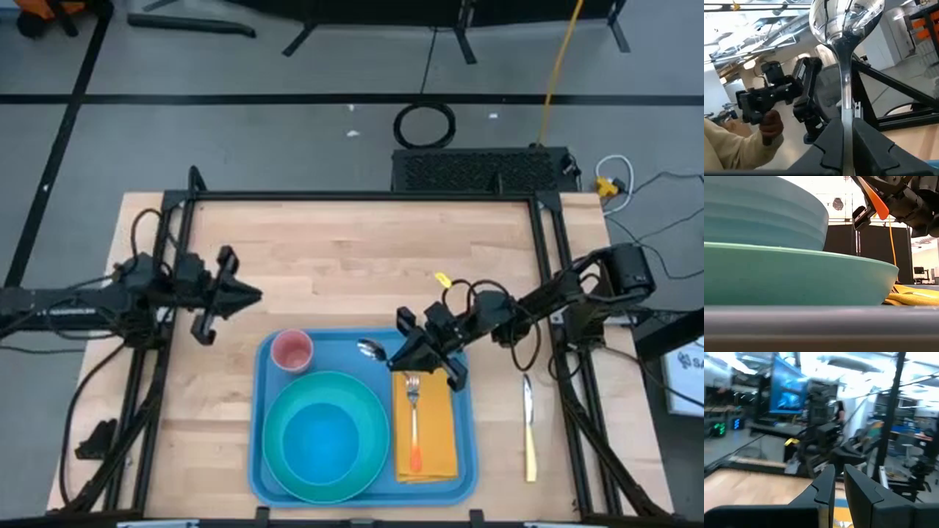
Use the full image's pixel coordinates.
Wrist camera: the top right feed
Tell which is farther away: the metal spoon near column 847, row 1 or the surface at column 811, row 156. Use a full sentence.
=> Of the two, the metal spoon near column 847, row 1 and the surface at column 811, row 156, the farther is the metal spoon near column 847, row 1.
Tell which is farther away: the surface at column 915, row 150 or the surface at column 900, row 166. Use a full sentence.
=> Of the two, the surface at column 915, row 150 and the surface at column 900, row 166, the farther is the surface at column 915, row 150.
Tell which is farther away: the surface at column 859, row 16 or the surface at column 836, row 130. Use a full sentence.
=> Of the two, the surface at column 859, row 16 and the surface at column 836, row 130, the farther is the surface at column 859, row 16.
